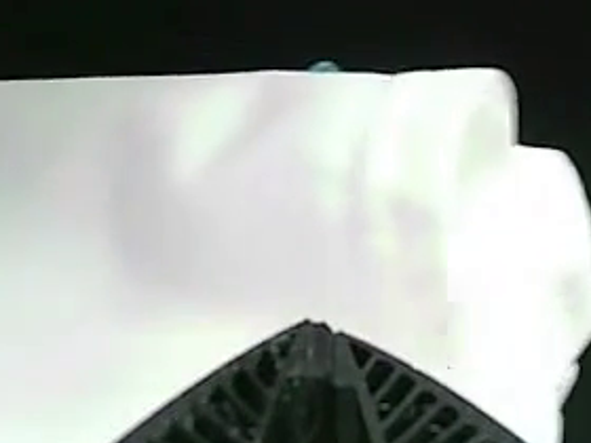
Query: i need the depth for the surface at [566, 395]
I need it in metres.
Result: 0.256 m
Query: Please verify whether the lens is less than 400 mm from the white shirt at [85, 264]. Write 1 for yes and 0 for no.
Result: 1
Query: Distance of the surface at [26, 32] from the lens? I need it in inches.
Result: 11.5 in
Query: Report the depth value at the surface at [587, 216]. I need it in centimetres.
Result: 28.0 cm
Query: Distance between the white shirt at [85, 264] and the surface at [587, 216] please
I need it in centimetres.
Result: 14.4 cm
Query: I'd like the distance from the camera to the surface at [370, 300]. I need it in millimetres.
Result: 260 mm
